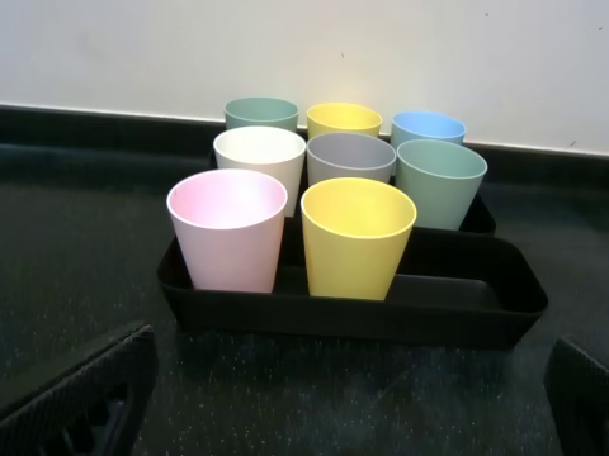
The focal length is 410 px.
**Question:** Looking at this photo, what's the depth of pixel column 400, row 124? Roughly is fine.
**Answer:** 41 cm

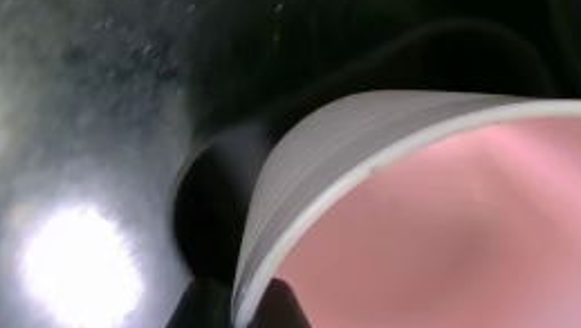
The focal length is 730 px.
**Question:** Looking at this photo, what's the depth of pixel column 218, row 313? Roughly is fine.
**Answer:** 9 cm

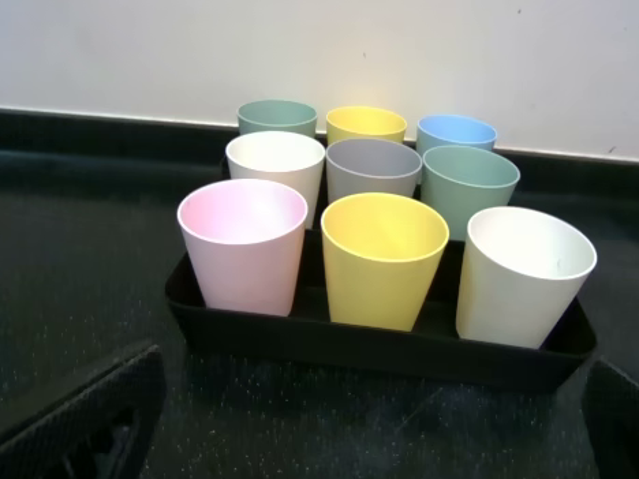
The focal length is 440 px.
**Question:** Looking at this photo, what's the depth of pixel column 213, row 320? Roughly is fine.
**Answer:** 26 cm

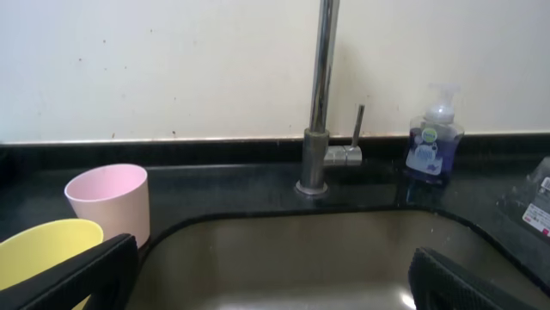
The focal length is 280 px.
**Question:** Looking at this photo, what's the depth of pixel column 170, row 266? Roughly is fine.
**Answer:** 34 cm

